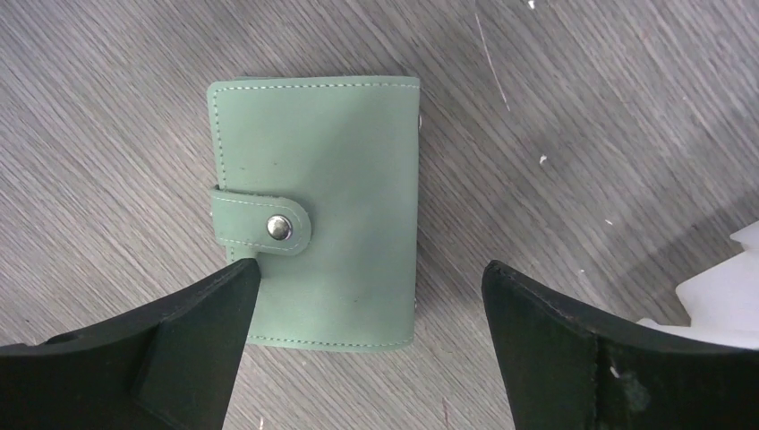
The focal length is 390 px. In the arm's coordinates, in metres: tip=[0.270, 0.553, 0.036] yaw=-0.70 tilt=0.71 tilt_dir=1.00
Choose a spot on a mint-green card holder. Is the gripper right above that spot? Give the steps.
Mint-green card holder: pixel (314, 194)
Spot straight below the gripper: (366, 266)
Error right in the picture ~ -0.017 m
Error up in the picture ~ 0.028 m
Picture right, in the arm's axes = (cos(yaw), sin(yaw)) = (cos(-0.70), sin(-0.70)) = (0.765, -0.644)
Picture up, in the arm's axes = (-sin(yaw), cos(yaw)) = (0.644, 0.765)
Move = error right * picture right + error up * picture up = -0.017 * (0.765, -0.644) + 0.028 * (0.644, 0.765) = (0.005, 0.032) m
Target = tip + move = (0.270, 0.553) + (0.005, 0.032) = (0.275, 0.585) m
Length of the move = sqrt(0.005**2 + 0.032**2) = 0.032 m
Lined up (within 0.02 m)? 0.032 >= 0.02, so no
